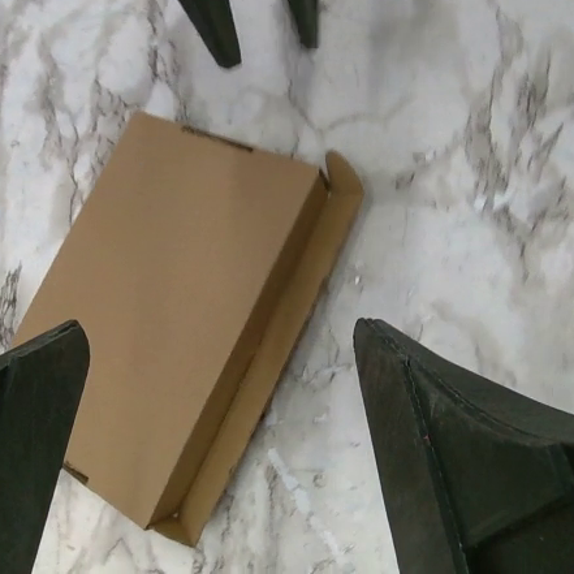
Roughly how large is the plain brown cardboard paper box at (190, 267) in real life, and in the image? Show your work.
Actual span ≈ 19.6 cm
Edge pixels: (86, 482), (249, 147)
Span in pixels = √((249 - 86)² + (482 - 147)²) = 373 px
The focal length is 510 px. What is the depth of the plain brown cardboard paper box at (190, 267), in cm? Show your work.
Depth = focal length × actual span / span in pixels = 510 × 19.6 / 373 = 26.8 cm
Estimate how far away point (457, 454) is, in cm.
8.1
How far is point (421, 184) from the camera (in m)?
0.277
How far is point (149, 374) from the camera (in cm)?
26.4
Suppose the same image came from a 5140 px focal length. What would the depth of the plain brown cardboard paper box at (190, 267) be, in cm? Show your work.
Depth = focal length × actual span / span in pixels = 5140 × 19.6 / 373 = 270.1 cm
